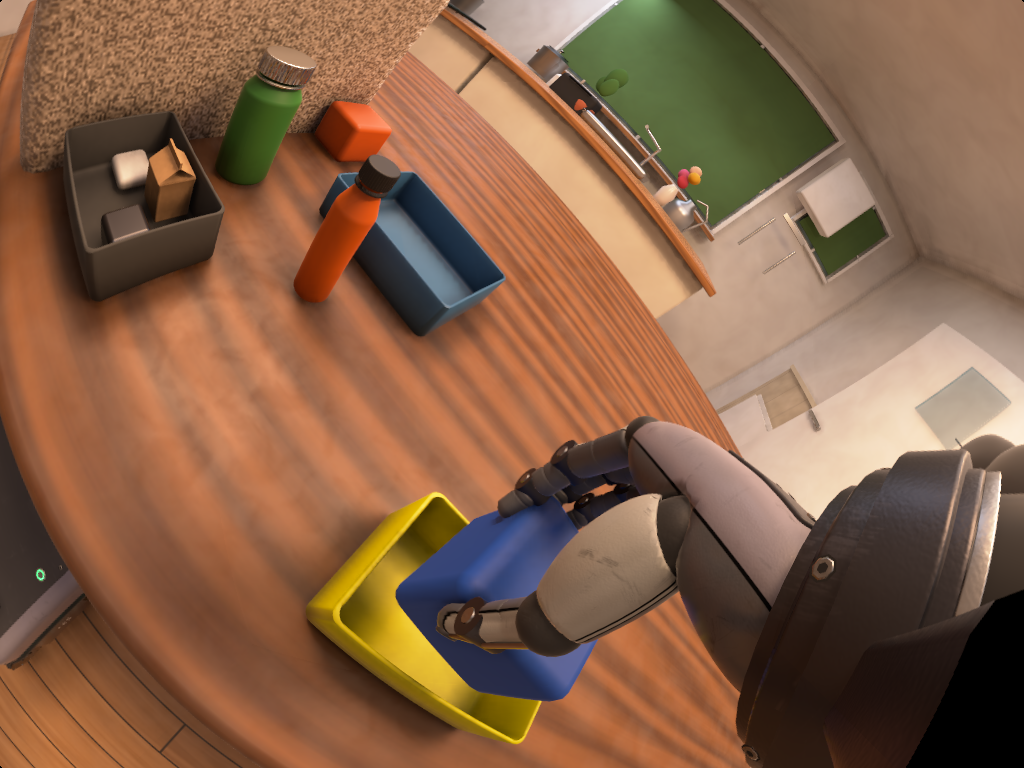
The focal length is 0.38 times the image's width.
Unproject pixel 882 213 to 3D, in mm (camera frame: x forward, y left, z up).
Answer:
(2044, -3311, 1524)

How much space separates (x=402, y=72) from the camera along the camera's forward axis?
2.474 ft

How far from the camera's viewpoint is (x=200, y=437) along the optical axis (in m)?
0.177

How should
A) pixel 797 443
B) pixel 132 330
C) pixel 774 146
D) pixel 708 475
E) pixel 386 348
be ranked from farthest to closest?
pixel 774 146 → pixel 797 443 → pixel 386 348 → pixel 132 330 → pixel 708 475

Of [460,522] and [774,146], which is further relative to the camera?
[774,146]

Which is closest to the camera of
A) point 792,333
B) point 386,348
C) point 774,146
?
point 386,348

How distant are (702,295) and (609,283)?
2.863 metres

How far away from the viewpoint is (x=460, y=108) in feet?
2.896

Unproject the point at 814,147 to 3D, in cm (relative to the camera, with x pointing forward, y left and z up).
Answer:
(211.5, -258.2, 201.8)

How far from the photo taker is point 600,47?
96.20 inches

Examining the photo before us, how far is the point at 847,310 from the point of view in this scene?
2.591m

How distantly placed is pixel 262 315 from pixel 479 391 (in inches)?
8.42

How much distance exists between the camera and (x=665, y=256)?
5.832ft

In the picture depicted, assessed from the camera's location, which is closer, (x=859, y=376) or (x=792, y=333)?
(x=859, y=376)

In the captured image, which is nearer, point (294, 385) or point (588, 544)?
point (588, 544)

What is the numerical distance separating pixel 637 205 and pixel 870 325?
241.6 centimetres

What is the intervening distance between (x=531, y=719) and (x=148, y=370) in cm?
31.8

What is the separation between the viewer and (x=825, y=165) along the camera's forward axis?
218.7 cm

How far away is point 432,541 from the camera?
245 mm

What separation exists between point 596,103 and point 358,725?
286.2 cm

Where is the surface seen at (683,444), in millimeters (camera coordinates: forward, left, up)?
(89, -43, -15)

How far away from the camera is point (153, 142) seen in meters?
0.189

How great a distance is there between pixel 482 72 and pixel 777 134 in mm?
2511
